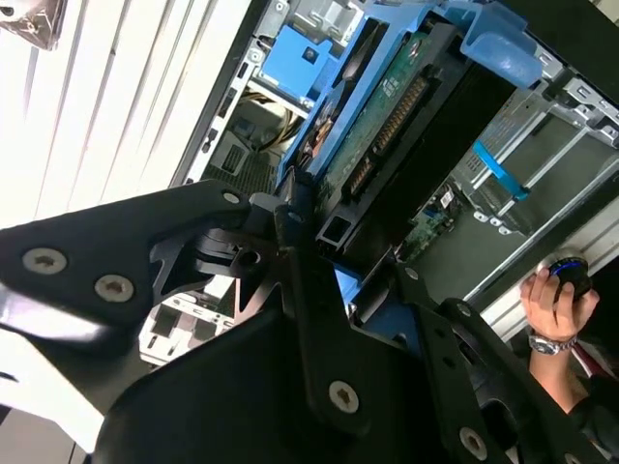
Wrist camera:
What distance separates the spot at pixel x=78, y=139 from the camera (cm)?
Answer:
50.2 centimeters
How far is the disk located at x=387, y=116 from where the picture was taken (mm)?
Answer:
111 millimeters
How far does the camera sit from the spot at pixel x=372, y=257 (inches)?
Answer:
5.0 inches
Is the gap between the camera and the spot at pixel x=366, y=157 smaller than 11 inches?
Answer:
Yes
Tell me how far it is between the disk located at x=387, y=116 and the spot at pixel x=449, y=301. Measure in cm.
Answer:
6.1 centimeters
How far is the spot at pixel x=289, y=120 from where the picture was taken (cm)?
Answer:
44.5 centimeters
